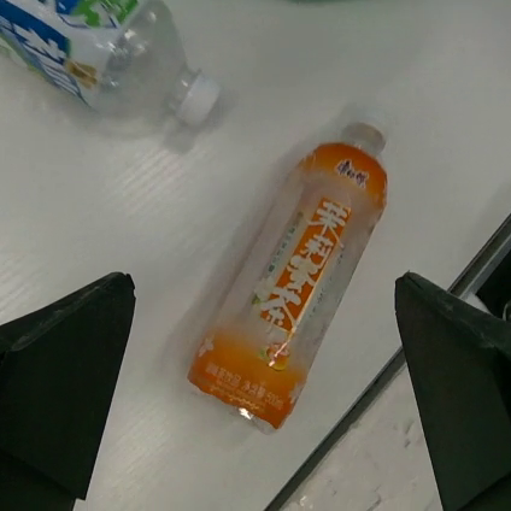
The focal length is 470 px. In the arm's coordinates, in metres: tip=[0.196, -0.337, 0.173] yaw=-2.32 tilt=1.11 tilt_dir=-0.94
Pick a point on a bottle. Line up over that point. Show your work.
Bottle: at (253, 357)
Where the gripper would land: (184, 298)
Error right in the image ≈ 0.029 m
Error up in the image ≈ -0.032 m
Image right, in the arm's axes = (cos(yaw), sin(yaw)) = (cos(-2.32), sin(-2.32)) = (-0.681, -0.732)
Image up, in the arm's axes = (-sin(yaw), cos(yaw)) = (0.732, -0.681)
Move = error right × image right + error up × image up = 0.029 × (-0.681, -0.732) + (-0.032) × (0.732, -0.681) = (-0.043, 0.001) m
New position = tip + move = (0.196, -0.337) + (-0.043, 0.001) = (0.153, -0.336) m
Length of the move = √((-0.043)² + 0.001²) = 0.043 m
Lined up to begin with (within 0.02 m)? 0.043 ≥ 0.02, so no
